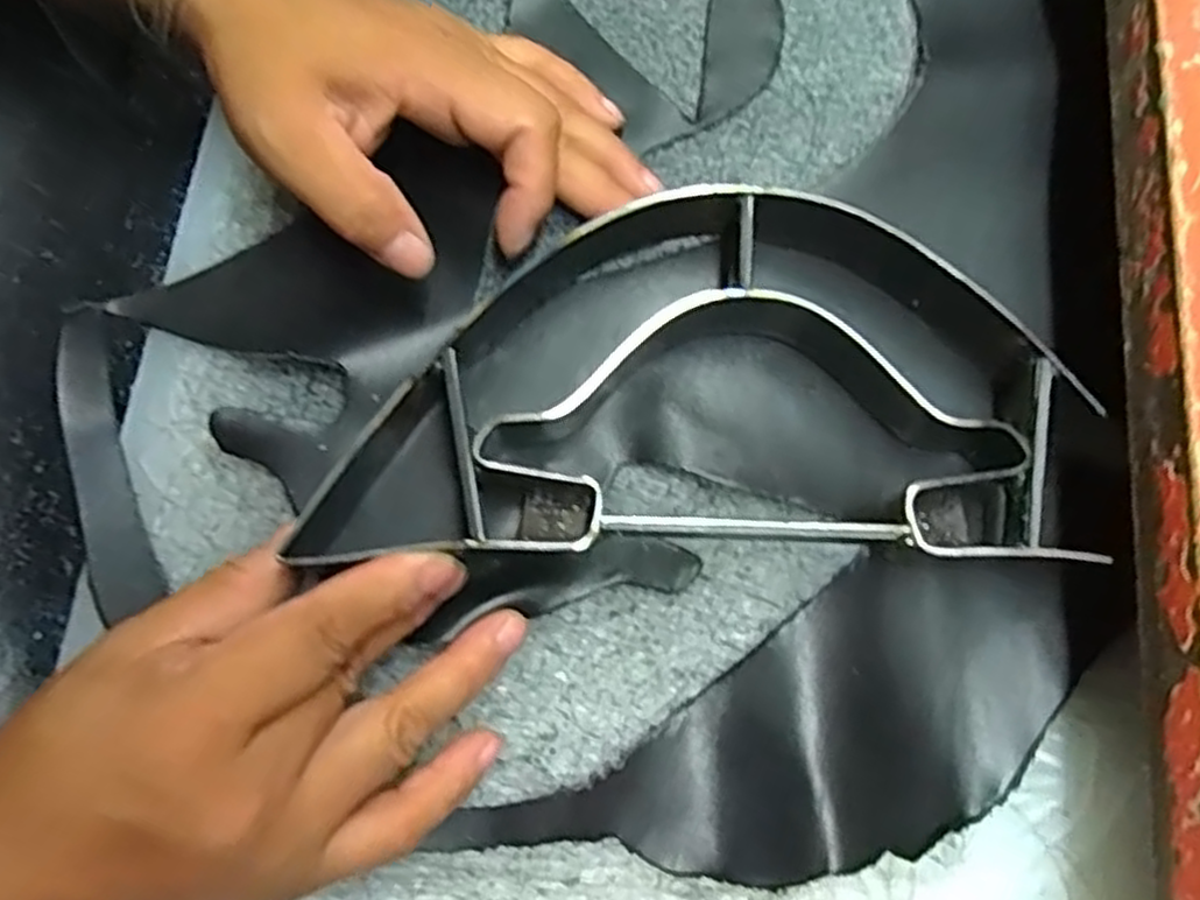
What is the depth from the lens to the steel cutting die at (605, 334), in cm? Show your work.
Edge pixels: (282, 558), (1109, 558)
Real span across the view: about 27.0 cm
Apparent span = 1109 - 282 = 827 px
Focal length: about 850 px
Distance from the camera = focal length * real span / apparent span = 850 * 27.0 / 827 = 27.8 cm
